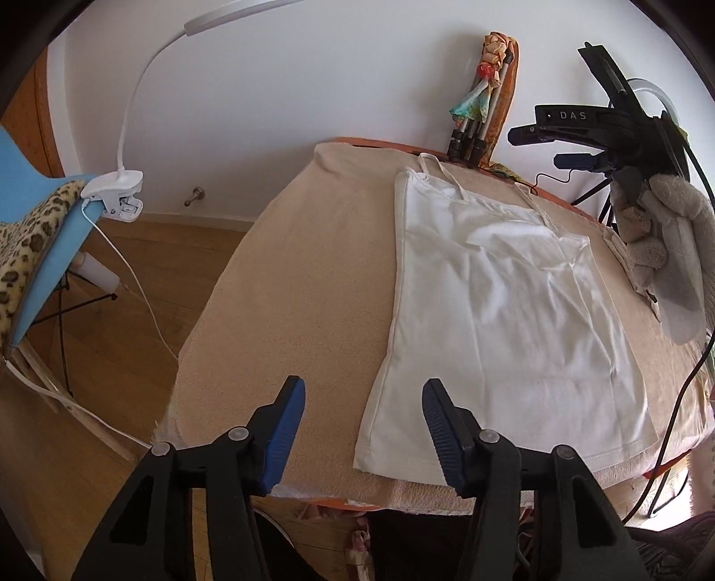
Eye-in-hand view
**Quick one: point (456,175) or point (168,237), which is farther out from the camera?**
point (168,237)

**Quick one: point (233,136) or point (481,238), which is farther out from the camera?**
point (233,136)

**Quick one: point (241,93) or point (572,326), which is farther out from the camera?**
point (241,93)

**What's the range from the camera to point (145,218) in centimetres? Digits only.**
84.4

